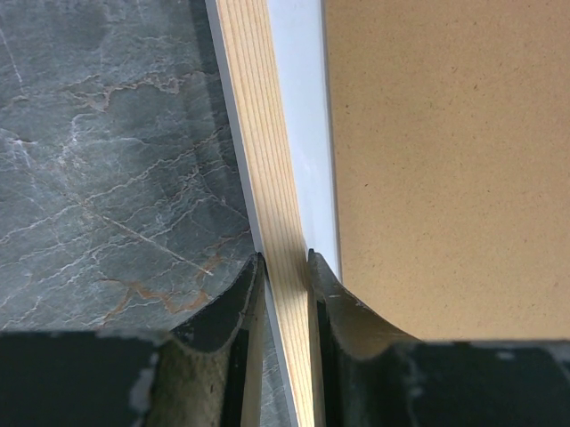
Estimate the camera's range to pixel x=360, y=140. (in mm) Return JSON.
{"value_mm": 153}

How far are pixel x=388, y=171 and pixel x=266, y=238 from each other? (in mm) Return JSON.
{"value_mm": 58}

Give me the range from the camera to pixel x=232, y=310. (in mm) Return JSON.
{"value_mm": 91}

